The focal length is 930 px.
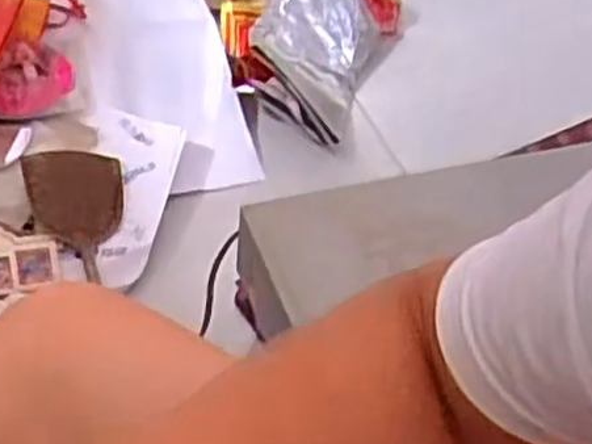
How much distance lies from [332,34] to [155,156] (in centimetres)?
28.8

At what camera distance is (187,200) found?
0.923m

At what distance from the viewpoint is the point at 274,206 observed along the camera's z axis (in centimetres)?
74.7

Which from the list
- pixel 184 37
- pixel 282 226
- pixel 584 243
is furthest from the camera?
pixel 184 37

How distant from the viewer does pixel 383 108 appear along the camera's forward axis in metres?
1.154

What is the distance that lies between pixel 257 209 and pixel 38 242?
0.215m

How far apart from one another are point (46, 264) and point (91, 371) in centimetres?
30.3

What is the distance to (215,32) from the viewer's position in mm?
1117

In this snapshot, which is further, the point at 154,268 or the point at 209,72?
the point at 209,72

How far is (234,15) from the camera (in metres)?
1.079

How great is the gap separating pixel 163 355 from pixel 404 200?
29.2cm

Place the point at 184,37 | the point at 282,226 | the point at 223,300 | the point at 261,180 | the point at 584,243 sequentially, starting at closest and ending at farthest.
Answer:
1. the point at 584,243
2. the point at 282,226
3. the point at 223,300
4. the point at 261,180
5. the point at 184,37

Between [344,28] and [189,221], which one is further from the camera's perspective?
[344,28]

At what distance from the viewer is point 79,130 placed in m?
0.885

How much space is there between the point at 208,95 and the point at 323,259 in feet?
1.705

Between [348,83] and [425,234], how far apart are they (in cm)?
38.1

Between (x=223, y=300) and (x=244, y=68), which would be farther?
(x=244, y=68)

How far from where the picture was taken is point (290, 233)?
73.1cm

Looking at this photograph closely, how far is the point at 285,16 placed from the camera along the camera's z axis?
3.536 feet

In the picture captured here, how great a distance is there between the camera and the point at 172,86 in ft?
3.750

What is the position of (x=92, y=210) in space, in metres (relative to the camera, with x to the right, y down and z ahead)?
(-0.188, -0.011, 0.848)

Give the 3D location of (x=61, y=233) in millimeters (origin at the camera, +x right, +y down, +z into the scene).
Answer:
(-213, 9, 827)

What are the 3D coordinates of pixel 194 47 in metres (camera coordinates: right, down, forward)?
(-0.121, -0.208, 1.115)
